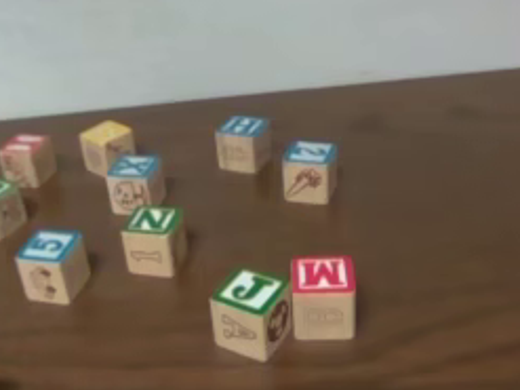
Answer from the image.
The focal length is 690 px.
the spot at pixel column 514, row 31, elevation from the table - 3.3 cm
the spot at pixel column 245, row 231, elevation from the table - 0.0 cm
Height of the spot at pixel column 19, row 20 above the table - 8.9 cm
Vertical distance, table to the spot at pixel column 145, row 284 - 0.0 cm
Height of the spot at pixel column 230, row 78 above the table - 1.6 cm
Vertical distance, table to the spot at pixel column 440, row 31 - 3.9 cm
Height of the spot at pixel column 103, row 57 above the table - 4.8 cm
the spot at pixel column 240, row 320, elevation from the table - 2.2 cm
